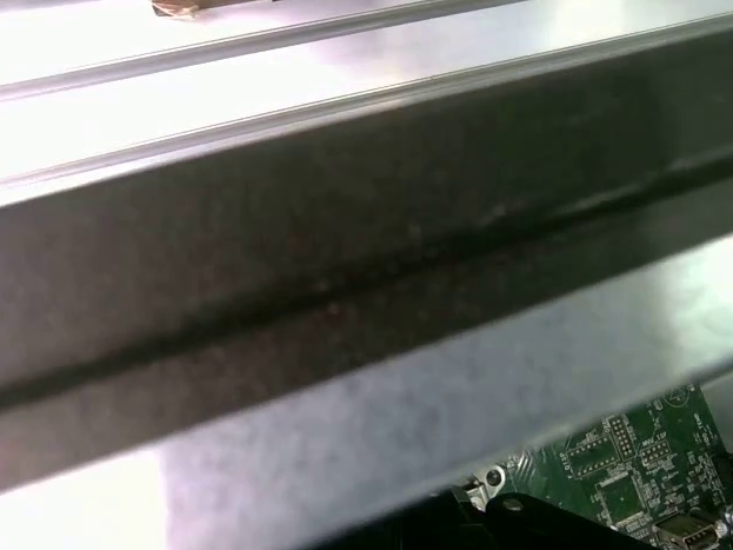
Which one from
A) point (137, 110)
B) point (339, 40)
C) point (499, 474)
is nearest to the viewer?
point (499, 474)

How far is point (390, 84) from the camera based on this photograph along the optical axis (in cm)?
21.6

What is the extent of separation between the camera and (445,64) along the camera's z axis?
0.222 metres

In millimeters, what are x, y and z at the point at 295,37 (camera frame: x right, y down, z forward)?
(-32, -109, 213)

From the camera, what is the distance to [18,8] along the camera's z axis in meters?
0.194

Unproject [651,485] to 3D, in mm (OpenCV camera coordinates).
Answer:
(110, 81, 178)

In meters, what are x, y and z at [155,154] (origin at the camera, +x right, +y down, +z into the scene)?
(-0.088, -0.050, 0.194)

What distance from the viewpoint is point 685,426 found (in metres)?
0.185

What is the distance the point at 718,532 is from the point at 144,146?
26.4cm

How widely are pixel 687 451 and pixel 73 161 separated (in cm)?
27.3

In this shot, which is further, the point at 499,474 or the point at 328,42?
the point at 328,42

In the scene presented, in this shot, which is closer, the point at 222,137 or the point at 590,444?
the point at 590,444

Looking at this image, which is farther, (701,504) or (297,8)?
(297,8)

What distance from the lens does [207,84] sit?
0.203 metres

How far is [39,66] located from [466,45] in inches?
7.47

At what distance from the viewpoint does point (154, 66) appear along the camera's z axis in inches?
7.89

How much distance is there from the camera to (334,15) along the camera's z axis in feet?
0.714

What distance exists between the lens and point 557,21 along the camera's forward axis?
23.5 cm

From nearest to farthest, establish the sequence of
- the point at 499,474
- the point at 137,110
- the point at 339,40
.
1. the point at 499,474
2. the point at 137,110
3. the point at 339,40

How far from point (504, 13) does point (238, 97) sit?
13.8cm

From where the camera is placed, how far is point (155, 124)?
7.73 inches

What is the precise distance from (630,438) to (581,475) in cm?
2.5

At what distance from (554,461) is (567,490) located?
1.2 centimetres
